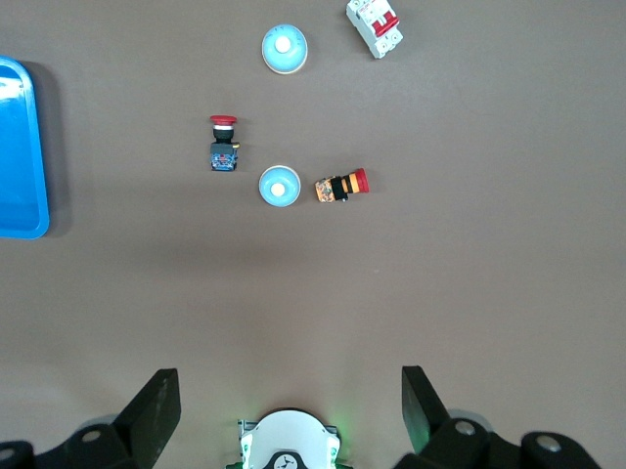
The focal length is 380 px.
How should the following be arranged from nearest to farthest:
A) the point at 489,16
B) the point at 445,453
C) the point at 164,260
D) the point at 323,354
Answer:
the point at 445,453
the point at 489,16
the point at 164,260
the point at 323,354

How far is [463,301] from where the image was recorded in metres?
0.65

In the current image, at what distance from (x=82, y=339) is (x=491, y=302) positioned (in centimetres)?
72.6

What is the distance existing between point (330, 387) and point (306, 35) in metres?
0.59

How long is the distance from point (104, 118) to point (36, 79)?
4.16 inches

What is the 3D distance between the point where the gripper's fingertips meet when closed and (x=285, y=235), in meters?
0.46

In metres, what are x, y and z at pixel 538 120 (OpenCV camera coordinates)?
(0.334, -0.173, 0.562)

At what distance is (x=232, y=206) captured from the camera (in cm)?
60.4

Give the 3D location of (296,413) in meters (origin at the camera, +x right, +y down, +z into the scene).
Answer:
(-0.034, 0.331, 0.701)

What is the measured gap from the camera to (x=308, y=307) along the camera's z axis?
653 mm

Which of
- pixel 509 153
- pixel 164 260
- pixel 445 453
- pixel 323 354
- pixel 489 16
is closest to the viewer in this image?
pixel 445 453

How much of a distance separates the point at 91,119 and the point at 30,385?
0.52 metres

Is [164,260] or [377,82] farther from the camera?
[164,260]

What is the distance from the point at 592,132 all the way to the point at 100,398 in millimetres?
959

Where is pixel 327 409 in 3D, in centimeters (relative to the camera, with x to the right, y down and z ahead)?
(2.3, 33.0, 71.4)

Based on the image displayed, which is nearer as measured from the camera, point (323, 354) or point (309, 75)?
point (309, 75)

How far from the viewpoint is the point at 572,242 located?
616 millimetres

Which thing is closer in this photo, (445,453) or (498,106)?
(445,453)

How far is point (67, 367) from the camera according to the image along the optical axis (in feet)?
2.27

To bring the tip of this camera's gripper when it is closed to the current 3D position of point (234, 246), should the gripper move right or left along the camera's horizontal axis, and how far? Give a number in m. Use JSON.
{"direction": "left", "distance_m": 0.122}

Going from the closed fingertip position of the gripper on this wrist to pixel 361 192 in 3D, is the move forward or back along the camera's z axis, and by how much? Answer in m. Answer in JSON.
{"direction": "forward", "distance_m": 0.432}

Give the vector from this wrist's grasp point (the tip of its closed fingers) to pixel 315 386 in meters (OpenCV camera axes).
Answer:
(0.011, 0.219, 0.536)

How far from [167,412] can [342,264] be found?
1.647ft

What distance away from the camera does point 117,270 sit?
0.64m

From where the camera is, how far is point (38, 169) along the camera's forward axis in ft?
1.82

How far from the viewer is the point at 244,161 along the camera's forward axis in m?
0.58

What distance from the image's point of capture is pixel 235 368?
2.263 feet
